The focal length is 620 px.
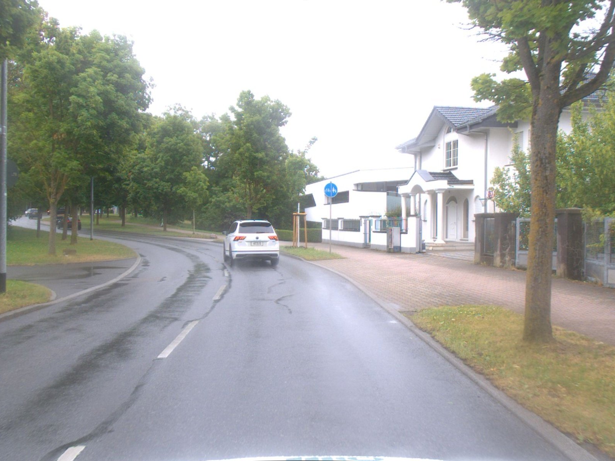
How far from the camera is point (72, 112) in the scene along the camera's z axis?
26240mm

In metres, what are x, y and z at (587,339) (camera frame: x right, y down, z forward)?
(3.37, 1.26, 7.51)

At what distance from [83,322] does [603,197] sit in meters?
14.8

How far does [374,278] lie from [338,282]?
4.19 ft

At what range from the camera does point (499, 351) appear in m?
6.91

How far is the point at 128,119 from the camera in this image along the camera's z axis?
2481 cm

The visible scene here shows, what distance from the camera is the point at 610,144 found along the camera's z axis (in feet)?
63.8

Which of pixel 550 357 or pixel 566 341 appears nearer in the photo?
pixel 550 357

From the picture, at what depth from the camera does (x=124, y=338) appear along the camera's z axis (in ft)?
27.4

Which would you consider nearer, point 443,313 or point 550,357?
point 550,357

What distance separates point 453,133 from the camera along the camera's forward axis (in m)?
35.6

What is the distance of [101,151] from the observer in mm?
25554

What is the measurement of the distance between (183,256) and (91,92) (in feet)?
26.6

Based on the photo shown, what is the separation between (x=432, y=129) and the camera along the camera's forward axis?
37290 mm

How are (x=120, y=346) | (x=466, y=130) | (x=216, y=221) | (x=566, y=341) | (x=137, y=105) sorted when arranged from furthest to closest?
1. (x=216, y=221)
2. (x=466, y=130)
3. (x=137, y=105)
4. (x=120, y=346)
5. (x=566, y=341)

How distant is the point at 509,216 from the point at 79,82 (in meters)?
17.1

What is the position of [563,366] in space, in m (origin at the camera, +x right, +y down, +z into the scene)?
(2.50, 1.27, 6.09)

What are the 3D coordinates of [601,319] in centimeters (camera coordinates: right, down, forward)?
(429, 123, 911)

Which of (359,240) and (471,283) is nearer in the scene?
(471,283)

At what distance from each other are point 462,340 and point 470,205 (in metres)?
26.7

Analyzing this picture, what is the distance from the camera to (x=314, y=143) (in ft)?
102

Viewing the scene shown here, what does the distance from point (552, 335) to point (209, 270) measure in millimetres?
15685

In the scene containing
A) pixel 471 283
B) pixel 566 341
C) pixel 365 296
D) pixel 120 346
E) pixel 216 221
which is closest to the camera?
pixel 566 341
